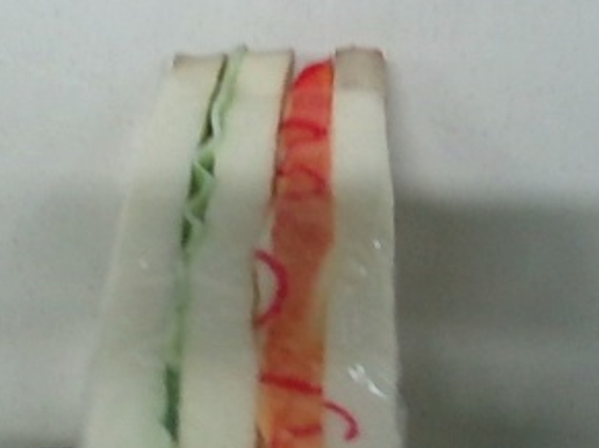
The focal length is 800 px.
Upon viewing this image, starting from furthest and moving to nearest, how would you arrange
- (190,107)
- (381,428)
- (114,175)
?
(114,175), (190,107), (381,428)

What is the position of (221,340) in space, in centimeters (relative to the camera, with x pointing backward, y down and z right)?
(-12.6, 1.8, -1.2)

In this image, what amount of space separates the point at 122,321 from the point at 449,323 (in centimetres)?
8.7

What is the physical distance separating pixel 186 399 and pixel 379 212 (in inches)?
1.81

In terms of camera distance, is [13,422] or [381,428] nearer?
[381,428]

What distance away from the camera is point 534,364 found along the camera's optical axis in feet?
0.625

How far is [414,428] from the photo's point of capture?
192 millimetres

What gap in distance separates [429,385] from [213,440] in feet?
0.279

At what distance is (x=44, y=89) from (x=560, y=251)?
0.123 m

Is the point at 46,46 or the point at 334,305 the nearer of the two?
the point at 334,305

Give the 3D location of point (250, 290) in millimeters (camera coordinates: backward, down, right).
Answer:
(-130, 11, -8)

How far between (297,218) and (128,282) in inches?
1.20

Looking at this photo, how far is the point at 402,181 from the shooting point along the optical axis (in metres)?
0.182

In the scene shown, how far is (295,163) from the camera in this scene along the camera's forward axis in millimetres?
144

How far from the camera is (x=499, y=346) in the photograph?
7.45 inches

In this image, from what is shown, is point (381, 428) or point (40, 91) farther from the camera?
point (40, 91)

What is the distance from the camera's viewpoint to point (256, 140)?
0.148 meters

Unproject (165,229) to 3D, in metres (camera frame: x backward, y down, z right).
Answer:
(-0.139, 0.001, -0.023)

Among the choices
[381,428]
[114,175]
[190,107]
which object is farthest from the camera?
[114,175]

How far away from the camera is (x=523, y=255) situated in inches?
7.32

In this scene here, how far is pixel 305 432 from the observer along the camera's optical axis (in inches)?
4.63

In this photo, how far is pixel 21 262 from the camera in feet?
0.596
